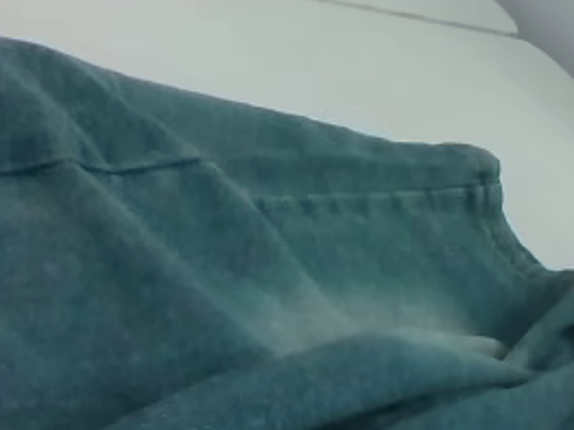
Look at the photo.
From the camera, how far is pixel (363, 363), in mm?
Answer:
372 mm.
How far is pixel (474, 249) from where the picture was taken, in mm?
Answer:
562 mm.
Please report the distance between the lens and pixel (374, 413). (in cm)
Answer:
37.4 cm.
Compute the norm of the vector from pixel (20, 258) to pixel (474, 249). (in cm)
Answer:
26.3 cm.
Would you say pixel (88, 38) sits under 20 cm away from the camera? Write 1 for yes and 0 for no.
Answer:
0
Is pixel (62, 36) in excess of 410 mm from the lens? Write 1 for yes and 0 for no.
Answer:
1
